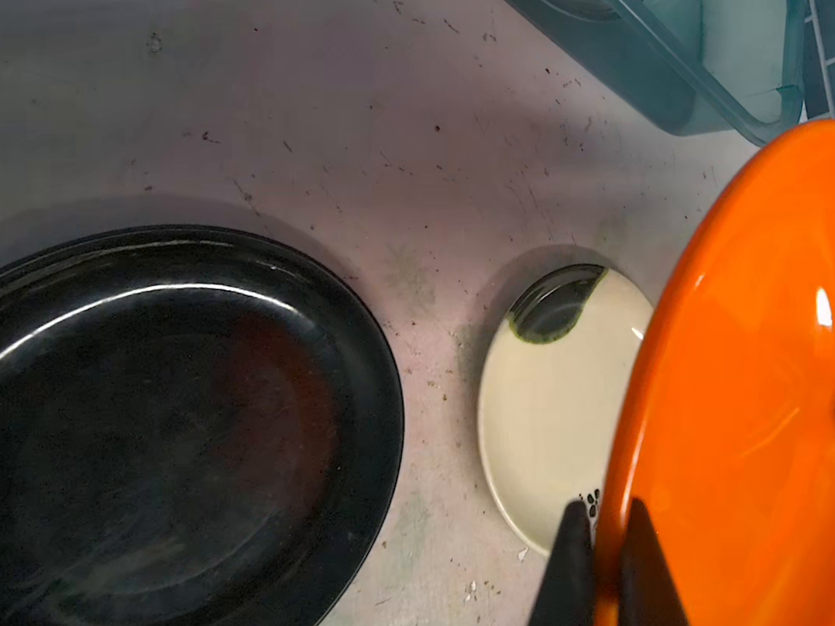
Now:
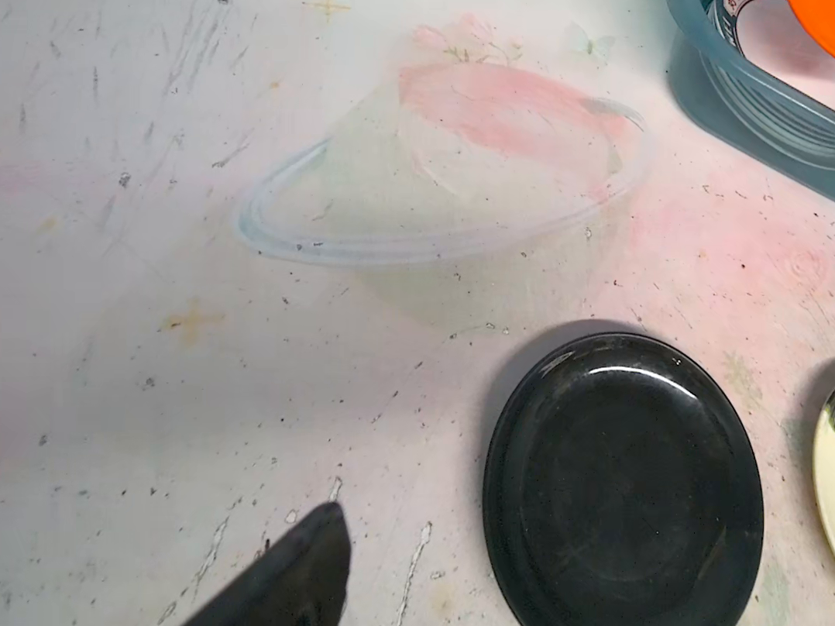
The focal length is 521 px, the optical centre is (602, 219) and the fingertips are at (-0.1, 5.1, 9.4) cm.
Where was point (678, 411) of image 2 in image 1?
[289, 339]
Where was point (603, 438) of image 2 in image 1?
[143, 389]
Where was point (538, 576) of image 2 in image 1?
out of view
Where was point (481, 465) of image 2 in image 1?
out of view
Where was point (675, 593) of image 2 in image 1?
[252, 582]
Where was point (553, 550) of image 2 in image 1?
[9, 582]
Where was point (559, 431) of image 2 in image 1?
[45, 387]
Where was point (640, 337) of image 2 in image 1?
[229, 235]
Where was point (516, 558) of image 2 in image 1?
out of view
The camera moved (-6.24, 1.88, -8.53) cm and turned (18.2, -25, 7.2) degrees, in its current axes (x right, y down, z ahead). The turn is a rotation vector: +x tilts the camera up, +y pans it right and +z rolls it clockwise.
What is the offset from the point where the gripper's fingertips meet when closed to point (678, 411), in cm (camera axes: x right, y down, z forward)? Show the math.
In image 1: (289, 339)
Lens distortion: small
Corrected for the turn = (289, 339) rotated by (-18.2, 25, -7.2) degrees = (554, 528)
Shift in x = 554 − 678 = -124 px
Pixels from centre = 554 − 602 = -48 px
Depth = (focal length × move right − pixels from centre × move ahead) ÷ shift = (521 × (-6.24) − (-48) × (-8.53)) ÷ (-124) = (-3251.04 − 409.44) ÷ (-124) = -3660.48 ÷ (-124) = 29.5 cm
Right of the camera ≈ 4.4 cm
Down from the camera ≈ 10.1 cm
Offset = (right, down, depth) − fingertips = (4.4, 10.1, 29.5) − (-0.1, 5.1, 9.4) = (4.5, 5.0, 20.1) cm
Between the fingers? no
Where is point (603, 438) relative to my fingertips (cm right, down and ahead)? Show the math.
In image 1: (143, 389)
Lens distortion: small
Corrected for the turn = (143, 389) rotated by (-18.2, 25, -7.2) degrees = (440, 573)
Shift in x = 440 − 603 = -163 px
Pixels from centre = 440 − 602 = -162 px
Depth = (focal length × move right − pixels from centre × move ahead) ÷ shift = (521 × (-6.24) − (-162) × (-8.53)) ÷ (-163) = (-3251.04 − 1381.86) ÷ (-163) = -4632.9 ÷ (-163) = 28.4 cm
Right of the camera ≈ 0.1 cm
Down from the camera ≈ 11.1 cm
Offset = (right, down, depth) − fingertips = (0.1, 11.1, 28.4) − (-0.1, 5.1, 9.4) = (0.2, 6.0, 19.0) cm
Between the fingers? no
